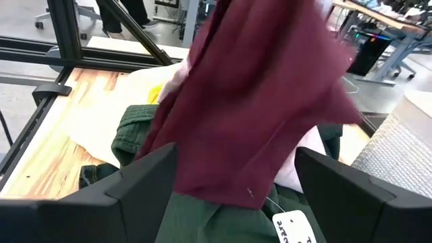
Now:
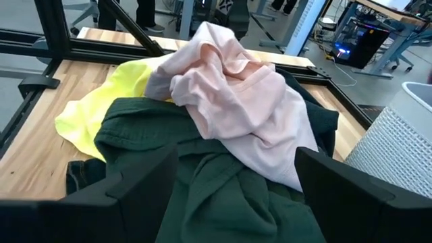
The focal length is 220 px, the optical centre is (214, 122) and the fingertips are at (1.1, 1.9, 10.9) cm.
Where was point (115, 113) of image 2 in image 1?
[129, 120]
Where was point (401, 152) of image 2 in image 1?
[407, 158]
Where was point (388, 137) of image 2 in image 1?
[393, 143]
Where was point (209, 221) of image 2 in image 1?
[222, 226]
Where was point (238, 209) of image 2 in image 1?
[250, 213]
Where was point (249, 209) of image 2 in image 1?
[261, 213]
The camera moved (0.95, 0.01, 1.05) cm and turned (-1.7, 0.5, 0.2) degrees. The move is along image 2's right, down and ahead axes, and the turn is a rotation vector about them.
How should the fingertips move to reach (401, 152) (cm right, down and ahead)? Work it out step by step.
In image 1: (407, 158)
Lens distortion: small
Corrected for the turn = (407, 158) rotated by (1.7, -0.5, -0.2) degrees = (403, 150)
Disparity in x = 403 - 401 = 2 px, too small to triangulate
Depth ≈ 22.6 cm
Right of the camera ≈ 19.5 cm
Down from the camera ≈ 3.1 cm
Offset = (right, down, depth) - fingertips = (19.5, 3.1, 22.6) - (1.1, 1.9, 10.9) = (18.4, 1.2, 11.7) cm
Between the fingers? no
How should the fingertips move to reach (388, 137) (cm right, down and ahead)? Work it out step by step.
In image 1: (393, 143)
Lens distortion: small
Corrected for the turn = (393, 143) rotated by (1.7, -0.5, -0.2) degrees = (389, 136)
Disparity in x = 389 - 388 = 1 px, too small to triangulate
Depth ≈ 23.9 cm
Right of the camera ≈ 19.1 cm
Down from the camera ≈ 1.7 cm
Offset = (right, down, depth) - fingertips = (19.1, 1.7, 23.9) - (1.1, 1.9, 10.9) = (18.0, -0.2, 13.0) cm
Between the fingers? no
